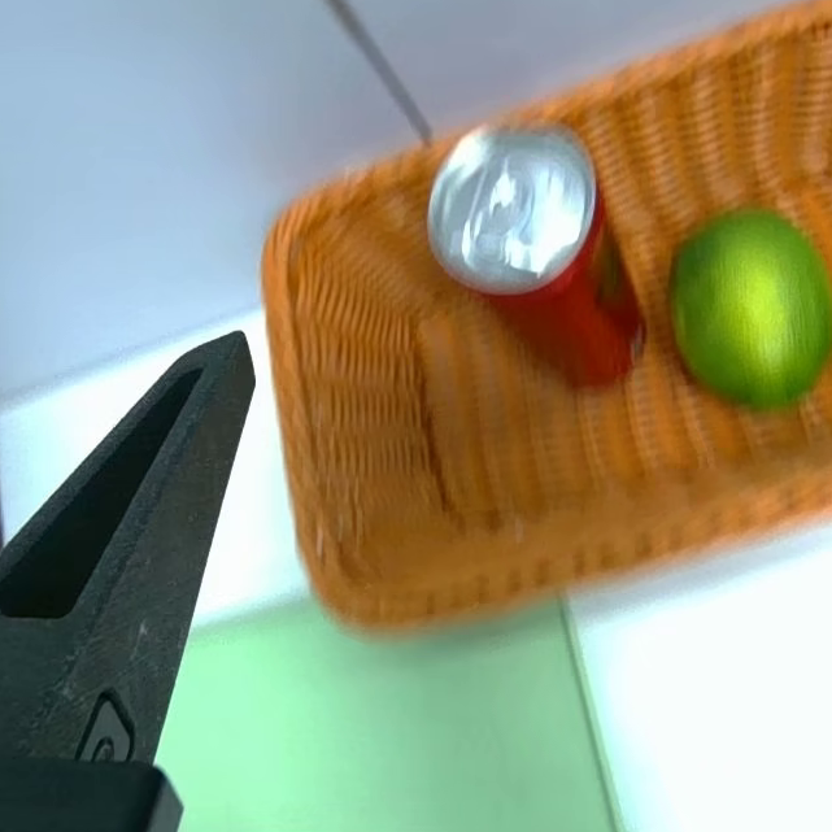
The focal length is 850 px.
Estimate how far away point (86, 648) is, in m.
0.07
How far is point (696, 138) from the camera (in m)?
0.37
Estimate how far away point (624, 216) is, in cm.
40.2
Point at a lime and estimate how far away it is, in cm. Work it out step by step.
Location: (750, 308)
Edges: (741, 211), (766, 410)
Size in pixels = sqrt((766 - 741)**2 + (410 - 211)**2) = 201 px
Physical size ~ 8.0 cm
Depth = focal length * physical size / size in pixels = 850 * 8.0 / 201 = 33.8 cm
